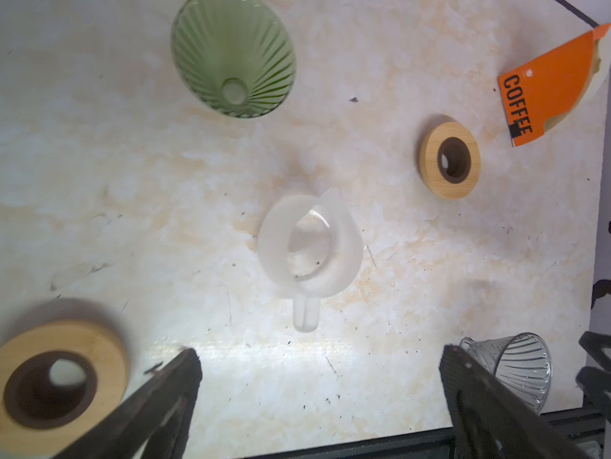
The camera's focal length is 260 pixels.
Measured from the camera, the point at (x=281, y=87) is 8.9 inches away.
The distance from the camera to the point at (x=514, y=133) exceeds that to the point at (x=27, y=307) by 6.3 inches.
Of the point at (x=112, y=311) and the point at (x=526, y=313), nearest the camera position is the point at (x=112, y=311).
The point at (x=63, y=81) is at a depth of 9.5 inches.
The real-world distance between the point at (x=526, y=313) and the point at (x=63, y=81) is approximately 27.2 inches.
